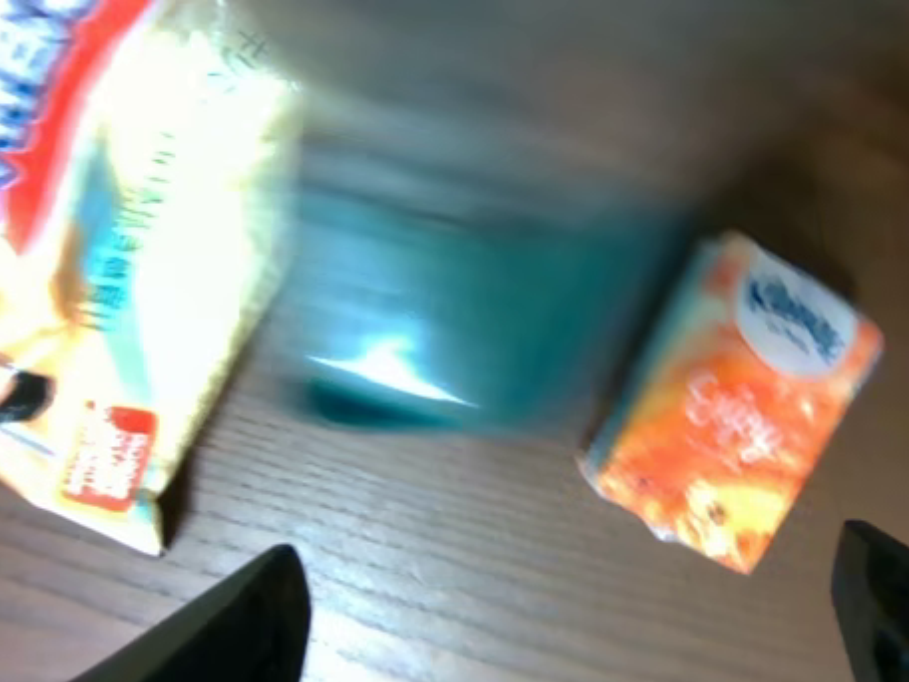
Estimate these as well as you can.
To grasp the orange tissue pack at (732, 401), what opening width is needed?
5.4 centimetres

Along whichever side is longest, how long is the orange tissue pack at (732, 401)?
7.9 centimetres

